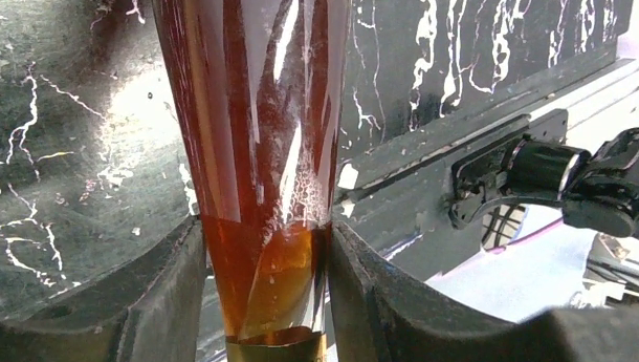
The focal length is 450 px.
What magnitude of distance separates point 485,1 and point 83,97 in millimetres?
335

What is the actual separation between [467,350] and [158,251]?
0.082 m

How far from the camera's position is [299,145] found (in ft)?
0.404

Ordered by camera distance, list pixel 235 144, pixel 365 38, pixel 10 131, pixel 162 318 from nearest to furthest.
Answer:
pixel 162 318 → pixel 235 144 → pixel 10 131 → pixel 365 38

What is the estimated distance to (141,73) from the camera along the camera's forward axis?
0.746 ft

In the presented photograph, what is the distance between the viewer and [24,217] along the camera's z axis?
20.9 centimetres

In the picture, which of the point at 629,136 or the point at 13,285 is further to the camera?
the point at 629,136

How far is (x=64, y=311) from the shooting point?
2.78 inches

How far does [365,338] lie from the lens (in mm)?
87

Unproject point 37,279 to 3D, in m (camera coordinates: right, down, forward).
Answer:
(-0.147, 0.051, 0.221)

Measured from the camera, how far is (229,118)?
11.8 cm

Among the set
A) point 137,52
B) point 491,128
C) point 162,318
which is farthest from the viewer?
point 491,128

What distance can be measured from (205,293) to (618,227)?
33.8cm

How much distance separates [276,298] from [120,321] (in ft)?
0.213

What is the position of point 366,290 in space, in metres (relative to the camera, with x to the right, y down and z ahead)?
(0.009, 0.021, 0.089)

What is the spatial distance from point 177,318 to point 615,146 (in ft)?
1.408

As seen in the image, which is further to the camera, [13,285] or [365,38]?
[365,38]

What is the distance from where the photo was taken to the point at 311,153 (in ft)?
0.412

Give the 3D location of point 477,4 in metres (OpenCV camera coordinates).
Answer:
(0.131, -0.148, 0.390)

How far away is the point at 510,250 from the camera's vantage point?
555 millimetres

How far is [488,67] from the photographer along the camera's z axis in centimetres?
42.6

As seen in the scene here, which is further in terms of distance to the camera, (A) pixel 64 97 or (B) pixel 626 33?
(B) pixel 626 33
